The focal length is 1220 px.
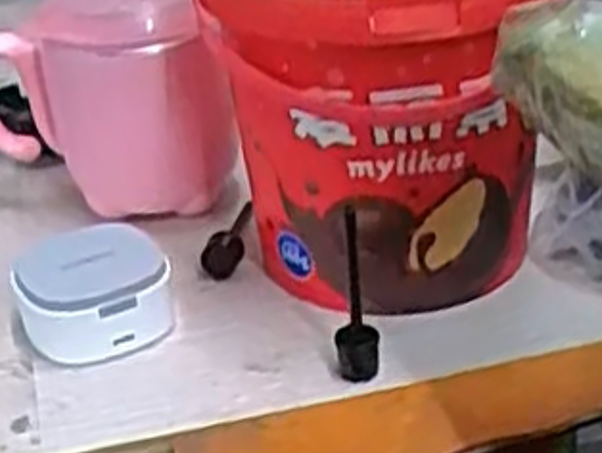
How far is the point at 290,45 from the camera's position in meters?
0.40

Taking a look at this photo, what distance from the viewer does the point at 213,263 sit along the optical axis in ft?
1.58

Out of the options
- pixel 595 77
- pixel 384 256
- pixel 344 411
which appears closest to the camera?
pixel 595 77

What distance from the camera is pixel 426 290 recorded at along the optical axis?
1.463 feet

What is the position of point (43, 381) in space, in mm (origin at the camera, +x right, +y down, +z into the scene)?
(-92, 55, 440)

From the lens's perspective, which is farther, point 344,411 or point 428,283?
point 428,283

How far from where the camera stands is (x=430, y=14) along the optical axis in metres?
0.38

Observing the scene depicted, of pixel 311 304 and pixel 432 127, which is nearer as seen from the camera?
pixel 432 127

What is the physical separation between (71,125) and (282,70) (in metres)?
0.15

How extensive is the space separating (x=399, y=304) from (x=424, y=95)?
0.09 metres

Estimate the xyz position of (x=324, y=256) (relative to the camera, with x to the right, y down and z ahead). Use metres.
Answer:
(0.009, 0.011, 0.453)

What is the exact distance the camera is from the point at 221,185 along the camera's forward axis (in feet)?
1.80

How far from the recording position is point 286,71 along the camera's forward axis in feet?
1.34

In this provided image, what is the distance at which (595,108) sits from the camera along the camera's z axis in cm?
28.4

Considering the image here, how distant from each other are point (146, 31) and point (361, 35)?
0.12 metres

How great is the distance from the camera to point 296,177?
44.3 centimetres

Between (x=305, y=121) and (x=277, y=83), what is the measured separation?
1.7 centimetres

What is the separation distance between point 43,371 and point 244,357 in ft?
0.24

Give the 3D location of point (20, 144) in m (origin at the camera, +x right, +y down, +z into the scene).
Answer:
(-0.124, -0.036, 0.548)

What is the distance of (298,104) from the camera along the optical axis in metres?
0.42

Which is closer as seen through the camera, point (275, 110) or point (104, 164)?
point (275, 110)

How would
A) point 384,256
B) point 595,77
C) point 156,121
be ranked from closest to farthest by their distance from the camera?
point 595,77, point 384,256, point 156,121

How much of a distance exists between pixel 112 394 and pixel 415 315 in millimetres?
112
